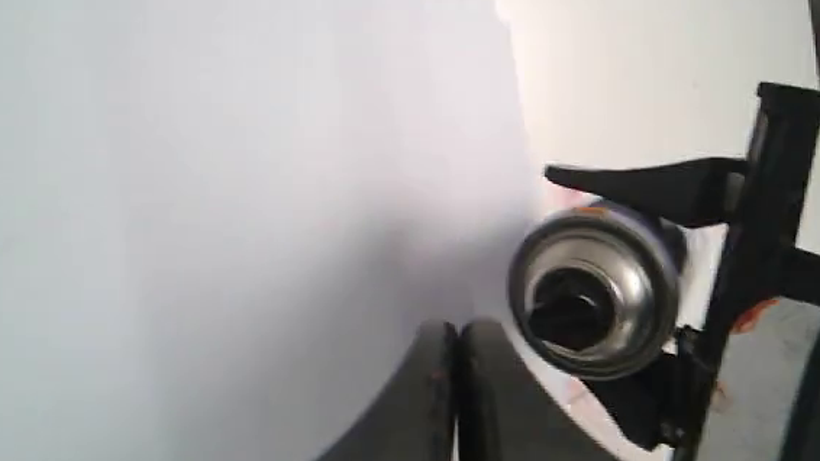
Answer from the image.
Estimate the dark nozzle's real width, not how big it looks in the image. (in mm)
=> 29 mm
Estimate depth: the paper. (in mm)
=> 260 mm
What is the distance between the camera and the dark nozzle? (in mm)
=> 240 mm
